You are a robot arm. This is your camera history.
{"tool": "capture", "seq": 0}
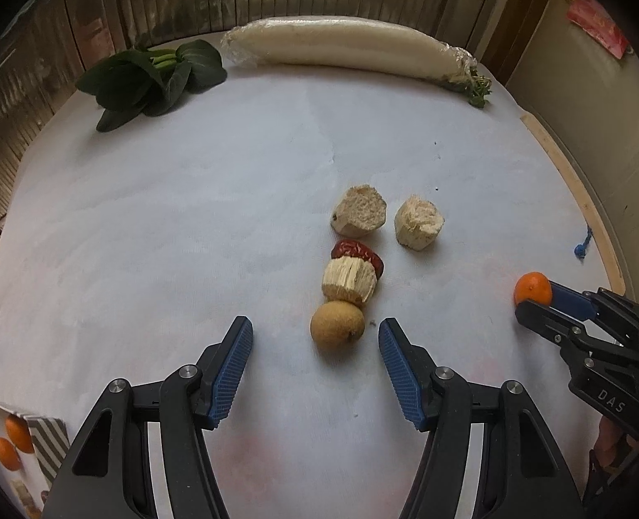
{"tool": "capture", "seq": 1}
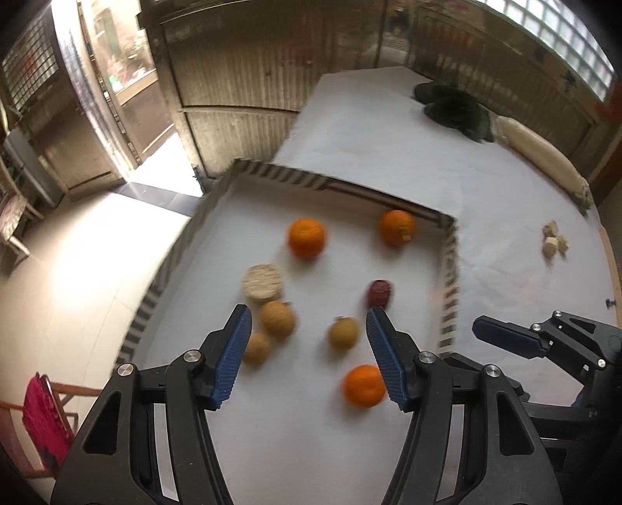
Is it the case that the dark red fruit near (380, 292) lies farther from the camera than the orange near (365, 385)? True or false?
True
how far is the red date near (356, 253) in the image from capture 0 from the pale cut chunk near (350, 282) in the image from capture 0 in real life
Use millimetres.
21 mm
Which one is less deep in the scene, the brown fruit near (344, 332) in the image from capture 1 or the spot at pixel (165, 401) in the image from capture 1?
The spot at pixel (165, 401) in the image from capture 1
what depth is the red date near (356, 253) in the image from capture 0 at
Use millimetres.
128 mm
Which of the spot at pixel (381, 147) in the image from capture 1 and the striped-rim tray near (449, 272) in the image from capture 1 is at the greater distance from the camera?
The spot at pixel (381, 147) in the image from capture 1
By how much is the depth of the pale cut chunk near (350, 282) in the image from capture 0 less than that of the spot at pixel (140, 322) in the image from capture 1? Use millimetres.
35 mm
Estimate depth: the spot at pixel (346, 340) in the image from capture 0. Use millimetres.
108 mm
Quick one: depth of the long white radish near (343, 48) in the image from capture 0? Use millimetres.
208 mm
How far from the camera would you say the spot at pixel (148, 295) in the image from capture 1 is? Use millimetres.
154 mm
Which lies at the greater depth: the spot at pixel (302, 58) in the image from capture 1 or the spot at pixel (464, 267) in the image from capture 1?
The spot at pixel (302, 58) in the image from capture 1
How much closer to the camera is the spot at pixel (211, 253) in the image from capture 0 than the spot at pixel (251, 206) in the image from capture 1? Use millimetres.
96 mm
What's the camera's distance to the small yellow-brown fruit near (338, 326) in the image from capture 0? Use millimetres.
107 mm
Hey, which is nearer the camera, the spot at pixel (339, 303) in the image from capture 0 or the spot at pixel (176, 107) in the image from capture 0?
The spot at pixel (339, 303) in the image from capture 0
